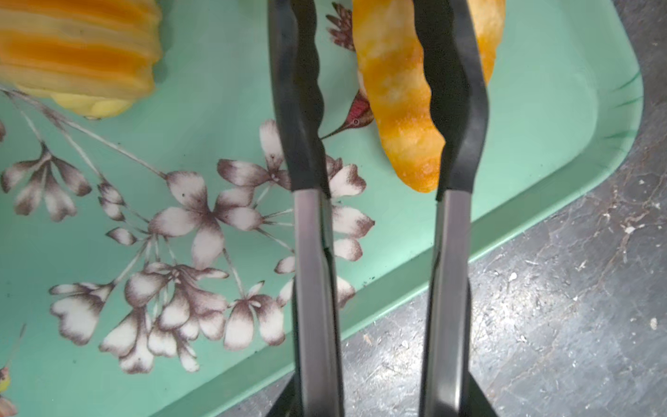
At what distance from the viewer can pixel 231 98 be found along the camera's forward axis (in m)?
0.174

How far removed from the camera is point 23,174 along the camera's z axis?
0.621ft

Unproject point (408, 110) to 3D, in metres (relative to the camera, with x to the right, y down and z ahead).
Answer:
(0.033, -0.039, 0.131)

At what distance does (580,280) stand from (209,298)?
0.209 meters

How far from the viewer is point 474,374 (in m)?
0.173

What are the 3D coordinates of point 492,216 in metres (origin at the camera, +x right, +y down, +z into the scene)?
(0.087, 0.004, 0.161)

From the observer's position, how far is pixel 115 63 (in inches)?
5.92

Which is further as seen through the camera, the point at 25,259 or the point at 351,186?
the point at 25,259

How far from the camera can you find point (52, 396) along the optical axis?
7.80 inches

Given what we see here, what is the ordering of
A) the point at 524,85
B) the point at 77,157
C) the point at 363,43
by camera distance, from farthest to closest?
the point at 77,157
the point at 524,85
the point at 363,43

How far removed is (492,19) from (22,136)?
0.766ft

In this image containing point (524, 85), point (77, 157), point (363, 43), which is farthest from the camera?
point (77, 157)

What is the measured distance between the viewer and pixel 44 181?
18.8cm

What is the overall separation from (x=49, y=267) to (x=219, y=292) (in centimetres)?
8.9

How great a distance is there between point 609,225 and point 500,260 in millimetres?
66

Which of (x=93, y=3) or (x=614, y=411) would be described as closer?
(x=93, y=3)

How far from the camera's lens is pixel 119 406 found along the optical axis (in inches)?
7.65

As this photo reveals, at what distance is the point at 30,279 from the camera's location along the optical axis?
0.635 ft

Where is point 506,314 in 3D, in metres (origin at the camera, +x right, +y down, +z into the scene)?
(0.100, 0.057, 0.169)

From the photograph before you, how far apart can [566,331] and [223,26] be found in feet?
0.800

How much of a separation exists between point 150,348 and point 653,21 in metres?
0.323

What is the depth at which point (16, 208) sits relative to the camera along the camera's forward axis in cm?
19.1
